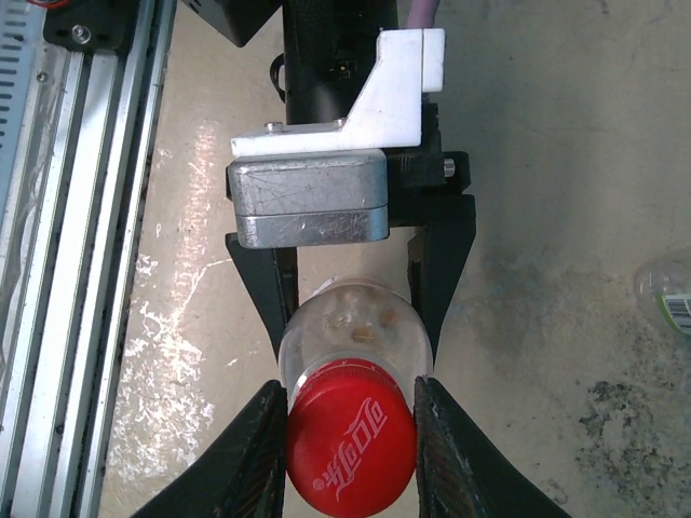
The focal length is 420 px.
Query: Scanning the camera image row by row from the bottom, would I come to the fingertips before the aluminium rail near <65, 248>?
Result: Yes.
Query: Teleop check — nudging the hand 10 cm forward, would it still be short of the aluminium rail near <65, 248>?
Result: Yes.
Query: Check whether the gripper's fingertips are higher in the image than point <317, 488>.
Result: Yes.
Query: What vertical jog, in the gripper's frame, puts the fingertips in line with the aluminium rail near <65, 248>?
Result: You'd move 3.2 in down.
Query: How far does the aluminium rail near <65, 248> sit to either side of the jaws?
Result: Around 9.3 in left.
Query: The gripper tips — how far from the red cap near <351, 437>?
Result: 0.3 in away.
